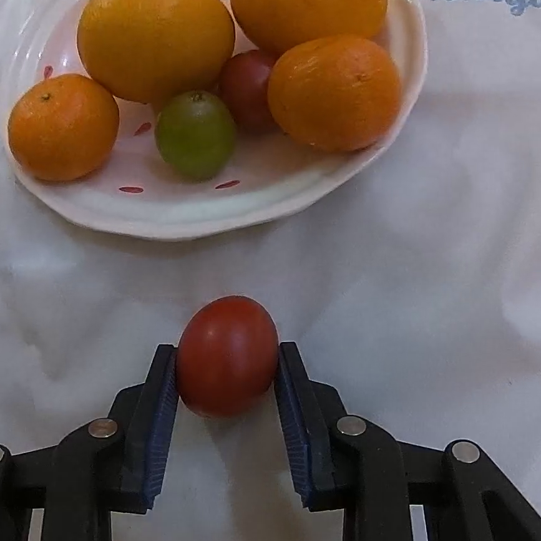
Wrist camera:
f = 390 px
(1) Let me know whether the red cherry tomato at <226, 354> exceeds 6 cm in width. True or false?
Solution: false
